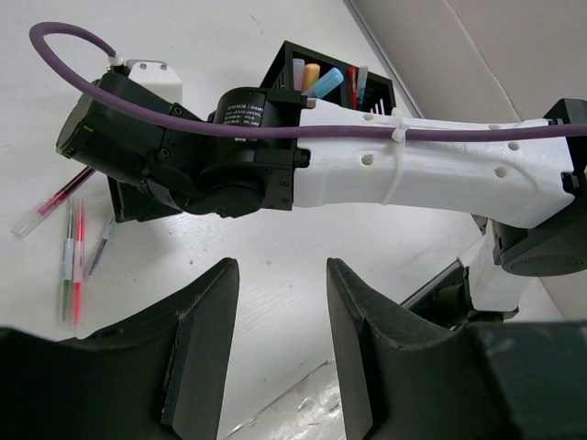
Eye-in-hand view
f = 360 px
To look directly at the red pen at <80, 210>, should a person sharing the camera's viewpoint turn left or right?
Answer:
left
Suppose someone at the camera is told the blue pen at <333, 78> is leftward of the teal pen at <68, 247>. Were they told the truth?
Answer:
no
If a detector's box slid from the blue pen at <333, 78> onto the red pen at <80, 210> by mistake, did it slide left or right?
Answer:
left
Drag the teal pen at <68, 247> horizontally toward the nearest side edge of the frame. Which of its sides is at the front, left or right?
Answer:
left
